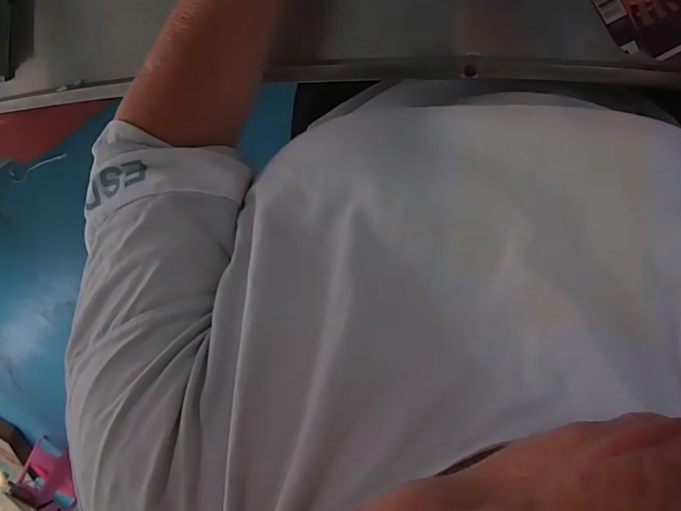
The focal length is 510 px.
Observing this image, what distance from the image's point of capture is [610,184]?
0.201 metres

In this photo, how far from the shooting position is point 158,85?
26.6 cm

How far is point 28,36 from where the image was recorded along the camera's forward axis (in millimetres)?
423

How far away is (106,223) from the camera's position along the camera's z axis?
252 mm

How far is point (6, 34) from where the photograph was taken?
0.391 m

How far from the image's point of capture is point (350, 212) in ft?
0.717
